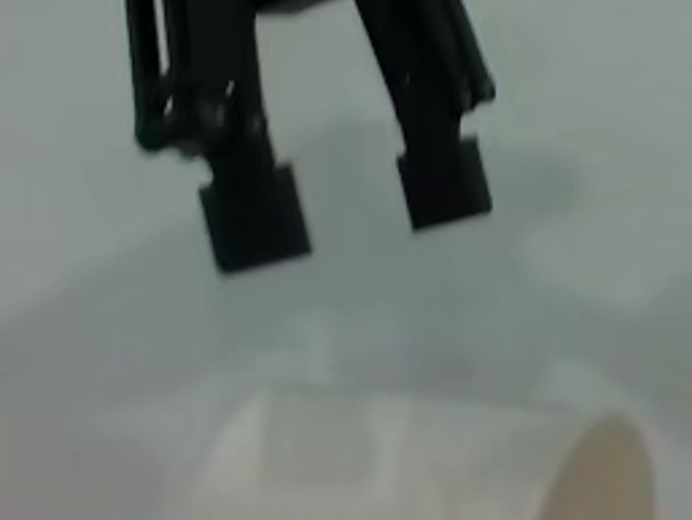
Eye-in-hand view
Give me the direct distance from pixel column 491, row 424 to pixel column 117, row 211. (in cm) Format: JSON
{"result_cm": 22.3}
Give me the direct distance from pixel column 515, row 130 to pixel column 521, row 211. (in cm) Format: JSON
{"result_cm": 5.8}
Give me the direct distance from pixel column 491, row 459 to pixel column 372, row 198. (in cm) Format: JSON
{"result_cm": 22.2}
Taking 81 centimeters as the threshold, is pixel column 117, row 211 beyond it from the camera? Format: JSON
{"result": false}
